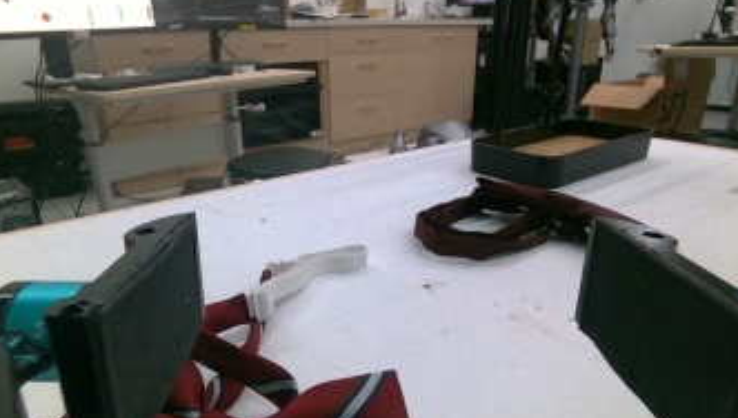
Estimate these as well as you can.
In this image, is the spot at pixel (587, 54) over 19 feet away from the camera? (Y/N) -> N.
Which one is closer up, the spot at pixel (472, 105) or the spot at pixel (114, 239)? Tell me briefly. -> The spot at pixel (114, 239) is nearer the lens.
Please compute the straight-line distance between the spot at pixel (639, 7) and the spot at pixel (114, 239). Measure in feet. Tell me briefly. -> About 12.7 feet apart.
